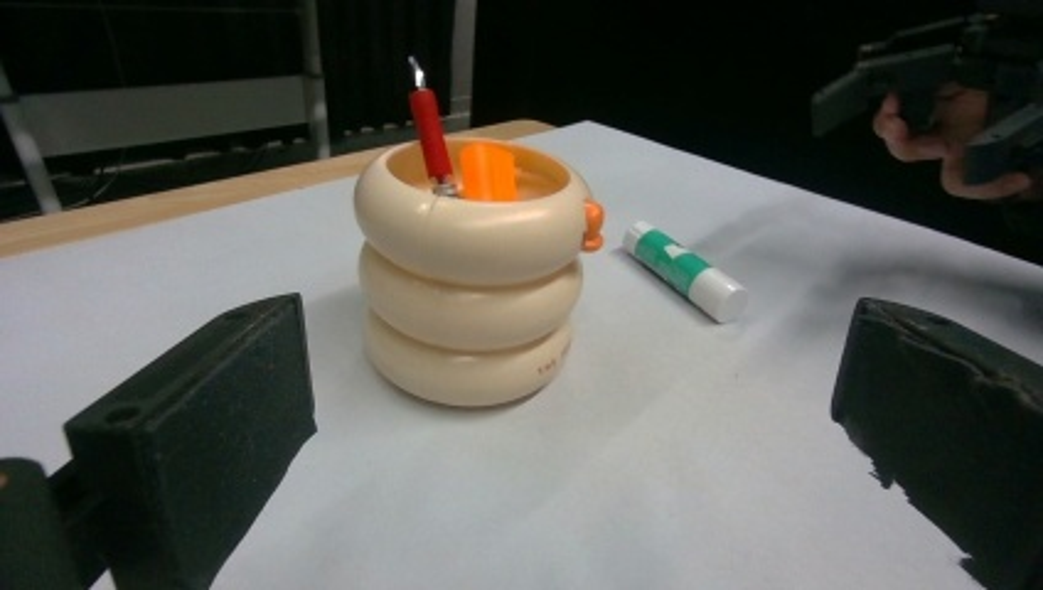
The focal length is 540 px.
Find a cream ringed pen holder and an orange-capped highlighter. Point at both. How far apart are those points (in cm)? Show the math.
Cream ringed pen holder: at (468, 264), depth ≈ 20.0 cm
Orange-capped highlighter: at (488, 161), depth ≈ 25.0 cm
Offset in the image plane ≈ 5.2 cm
Depth offset = 25.0 - 20.0 = 5.0 cm
Total distance = √(offset in the image plane² + depth offset²) = √(5.2² + 5.0²) = 7.2 cm
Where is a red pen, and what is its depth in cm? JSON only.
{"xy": [421, 97], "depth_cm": 23.7}
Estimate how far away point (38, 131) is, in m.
1.296
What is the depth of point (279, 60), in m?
1.728
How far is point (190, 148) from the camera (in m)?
1.916
